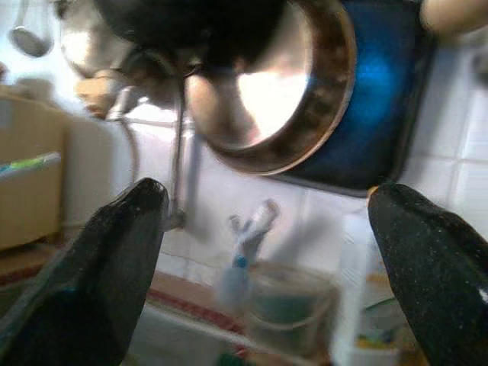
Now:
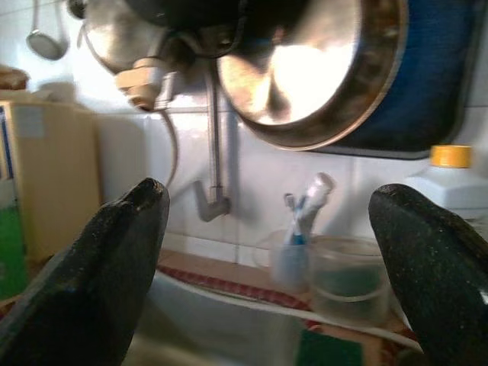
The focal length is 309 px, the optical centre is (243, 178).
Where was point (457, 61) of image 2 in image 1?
[398, 111]
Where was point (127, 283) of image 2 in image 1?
on the gripper
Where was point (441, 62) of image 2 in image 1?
[385, 110]
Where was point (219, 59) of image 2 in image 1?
[186, 80]
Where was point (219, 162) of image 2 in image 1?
[179, 176]
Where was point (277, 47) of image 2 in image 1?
[239, 76]
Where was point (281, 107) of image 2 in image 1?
[238, 131]
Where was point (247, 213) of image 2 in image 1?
[200, 230]
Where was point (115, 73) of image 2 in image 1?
[85, 79]
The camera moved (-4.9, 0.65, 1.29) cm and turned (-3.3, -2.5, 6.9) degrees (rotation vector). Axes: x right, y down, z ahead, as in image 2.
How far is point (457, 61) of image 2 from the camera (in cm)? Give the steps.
Same point in image 1: (398, 111)
Lens distortion: small
With the camera's turn undone = (398, 111) rotated by (3.3, 2.5, -6.9) degrees = (407, 71)
Shift in x = 407 - 457 = -50 px
Pixels from centre = 407 - 243 = 164 px
Depth = (focal length * move right - pixels from centre * move ahead) / shift = (309 * (-4.9) - 164 * 1.29) / (-50) = (-1514.1 - 211.56) / (-50) = -1725.66 / (-50) = 34.5 cm
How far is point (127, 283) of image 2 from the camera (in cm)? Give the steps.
Same point in image 1: it moves with the camera, so can't triangulate
Estimated depth: about 7.0 cm
